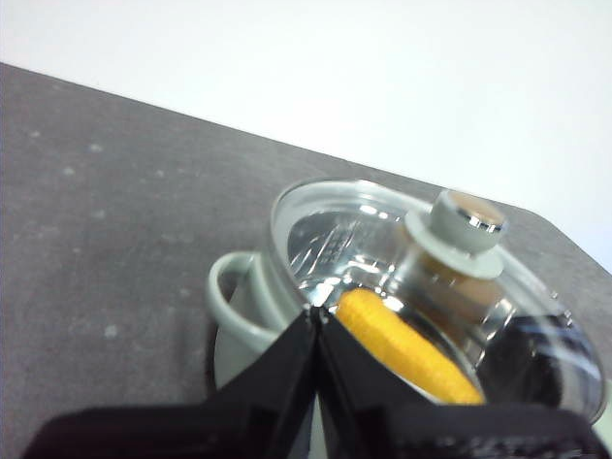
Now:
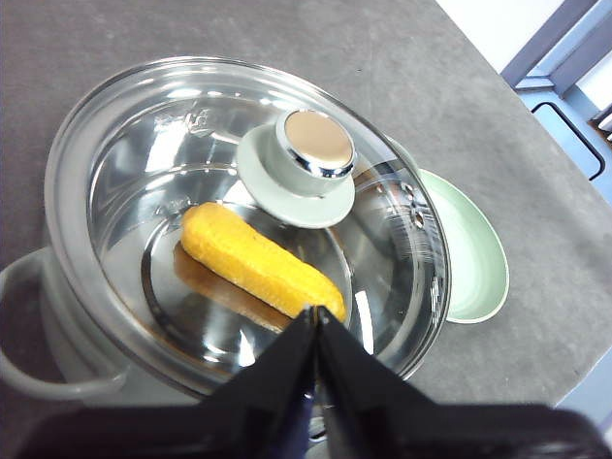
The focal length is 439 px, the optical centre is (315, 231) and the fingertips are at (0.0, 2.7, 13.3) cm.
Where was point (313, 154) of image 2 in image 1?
[472, 212]
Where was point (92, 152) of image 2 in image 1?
[296, 216]
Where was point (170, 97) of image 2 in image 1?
[354, 208]
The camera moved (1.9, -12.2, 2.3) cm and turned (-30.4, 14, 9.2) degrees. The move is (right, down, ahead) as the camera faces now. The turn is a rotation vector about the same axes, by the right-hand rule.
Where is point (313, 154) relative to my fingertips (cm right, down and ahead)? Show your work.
Match in image 1: (472, 212)
Lens distortion: small
Corrected for the turn = (472, 212) rotated by (30.4, -14, -9.2) degrees = (349, -65)
Disparity in y = -65 - 154 = -219 px
Pixels from centre = -65 - 231 = -296 px
Depth = (focal length × move down - pixels from centre × move ahead) / disparity = (439 × (-12.2) - (-296) × 2.3) / (-219) = (-5355.8 - (-680.8)) / (-219) = -4675 / (-219) = 21.3 cm
Right of the camera = (x - centre x) × depth / focal length = (313 - 315) × 21.3 / 439 = -0.1 cm
Down from the camera = (y - centre y) × depth / focal length = (154 - 231) × 21.3 / 439 = -3.7 cm
From the fingertips = (right, down, depth) - fingertips = (-0.1, -3.7, 21.3) - (0.0, 2.7, 13.3) = (-0.1, -6.4, 8.0) cm
If I closed now, would that point be between the fingertips? no
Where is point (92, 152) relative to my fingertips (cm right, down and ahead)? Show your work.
Match in image 1: (296, 216)
Lens distortion: small
Corrected for the turn = (296, 216) rotated by (30.4, -14, -9.2) degrees = (144, -40)
Disparity in y = -40 - 152 = -192 px
Pixels from centre = -40 - 231 = -271 px
Depth = (focal length × move down - pixels from centre × move ahead) / disparity = (439 × (-12.2) - (-271) × 2.3) / (-192) = (-5355.8 - (-623.3)) / (-192) = -4732.5 / (-192) = 24.6 cm
Right of the camera ≈ -12.3 cm
Down from the camera ≈ -4.4 cm
From the fingertips = (right, down, depth) - fingertips = (-12.3, -4.4, 24.6) - (0.0, 2.7, 13.3) = (-12.3, -7.1, 11.3) cm
If I closed now, would that point be between the fingertips? no
